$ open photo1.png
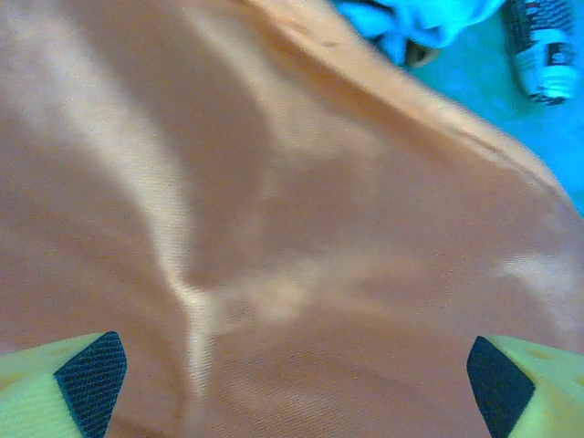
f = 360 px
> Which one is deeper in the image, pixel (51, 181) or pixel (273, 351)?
pixel (273, 351)
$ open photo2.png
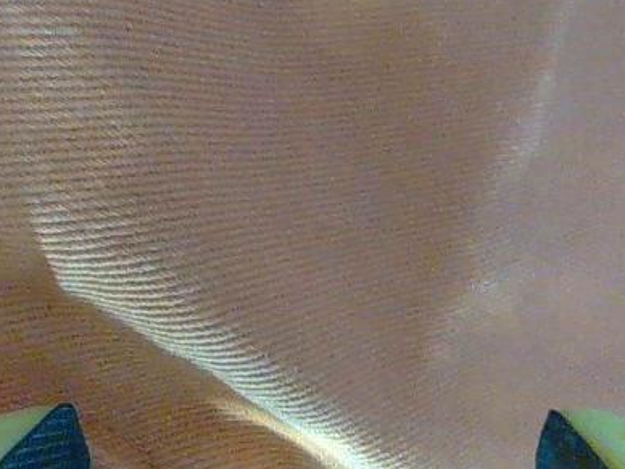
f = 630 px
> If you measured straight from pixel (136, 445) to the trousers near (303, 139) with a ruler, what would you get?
63mm
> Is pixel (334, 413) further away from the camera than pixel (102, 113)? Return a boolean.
true
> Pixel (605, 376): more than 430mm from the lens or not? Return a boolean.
false
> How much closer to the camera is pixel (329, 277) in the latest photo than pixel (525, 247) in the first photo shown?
144mm
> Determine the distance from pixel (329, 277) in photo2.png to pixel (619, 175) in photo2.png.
104mm
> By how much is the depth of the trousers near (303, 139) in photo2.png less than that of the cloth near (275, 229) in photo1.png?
56mm
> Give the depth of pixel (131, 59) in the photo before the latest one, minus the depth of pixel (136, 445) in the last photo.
45mm
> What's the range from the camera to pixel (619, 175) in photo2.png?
183mm
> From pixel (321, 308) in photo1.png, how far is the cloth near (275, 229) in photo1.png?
49mm
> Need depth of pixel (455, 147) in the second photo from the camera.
146mm
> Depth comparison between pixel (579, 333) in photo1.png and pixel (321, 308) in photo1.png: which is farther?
pixel (579, 333) in photo1.png
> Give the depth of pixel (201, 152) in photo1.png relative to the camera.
166mm
